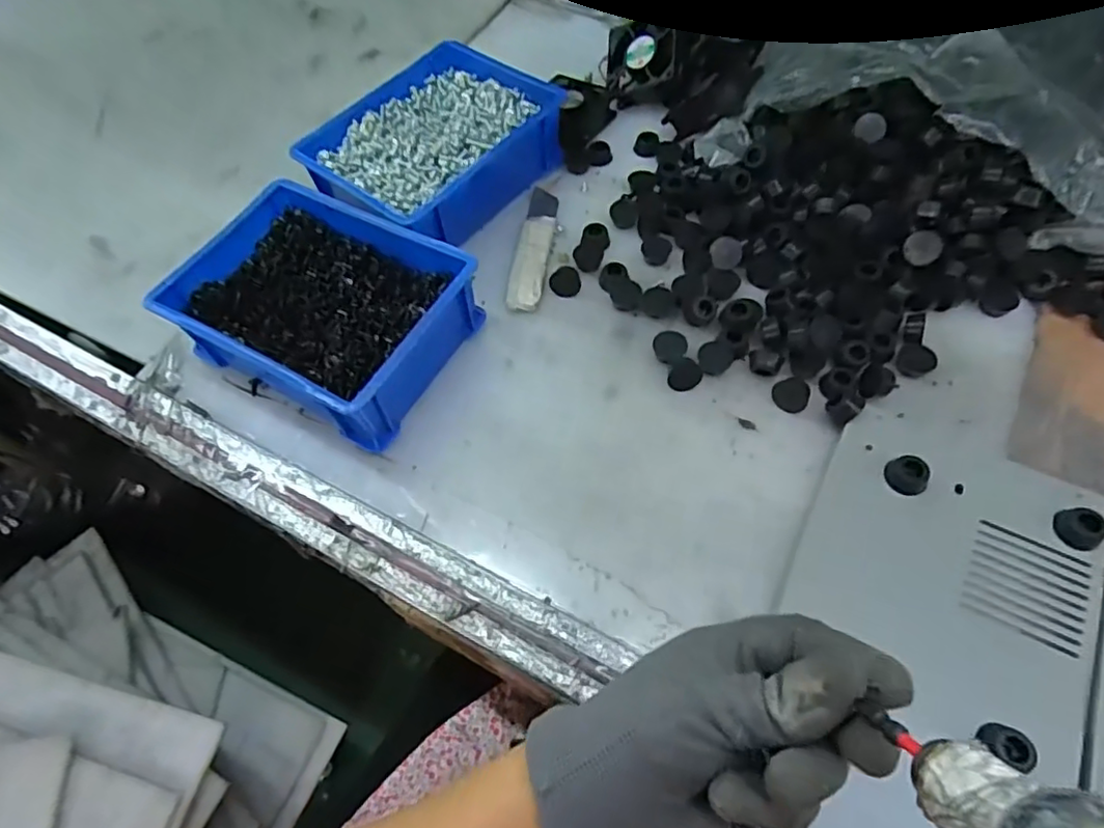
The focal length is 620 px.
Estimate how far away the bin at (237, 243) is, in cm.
46.2
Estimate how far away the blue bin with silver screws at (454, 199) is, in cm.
54.2
